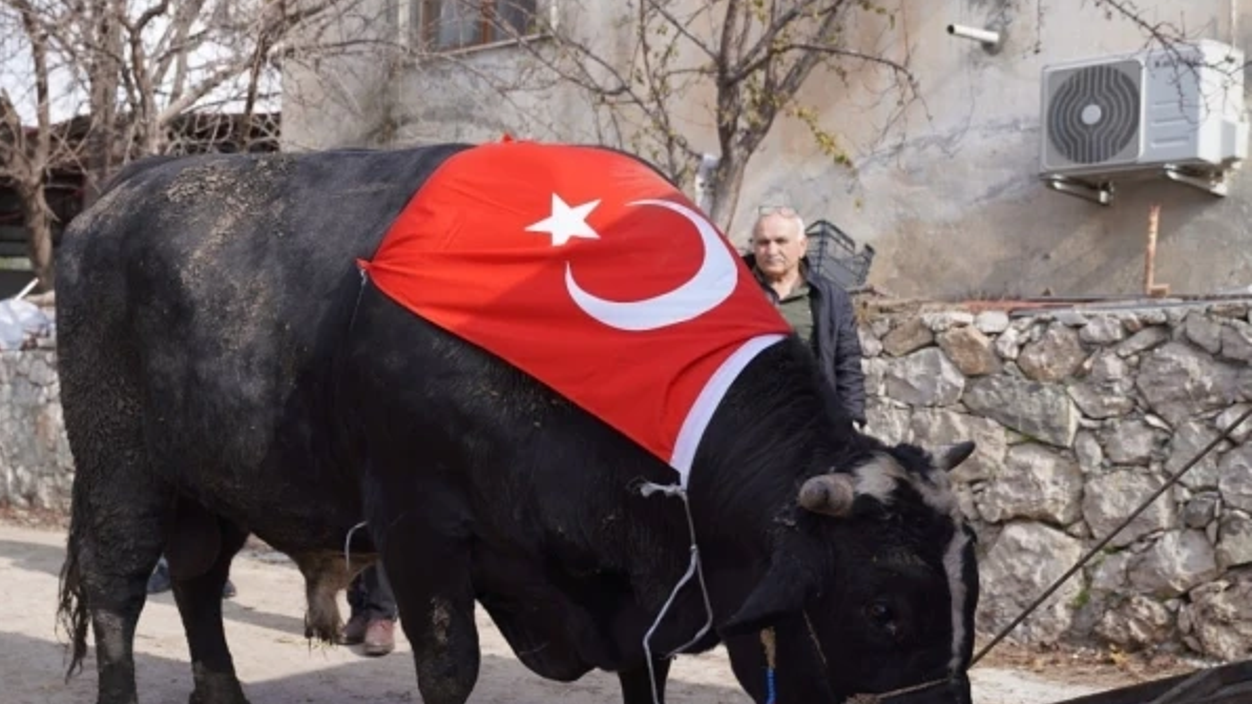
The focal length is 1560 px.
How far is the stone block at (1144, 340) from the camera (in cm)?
710.5
